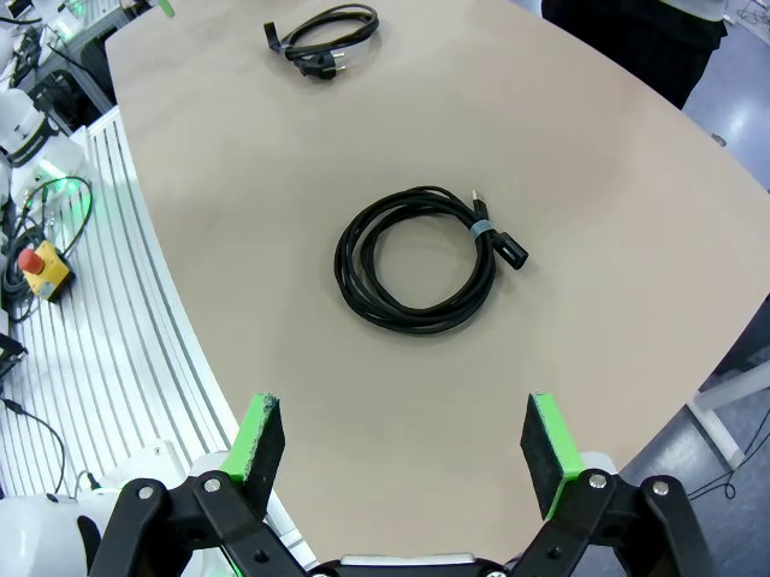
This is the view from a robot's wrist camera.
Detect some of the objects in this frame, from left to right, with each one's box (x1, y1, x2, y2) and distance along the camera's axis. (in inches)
1. black power cord: [263, 4, 379, 79], 18.9 in
2. black power cord: [333, 185, 528, 334], 14.3 in
3. black power cord: [687, 409, 770, 500], 35.7 in

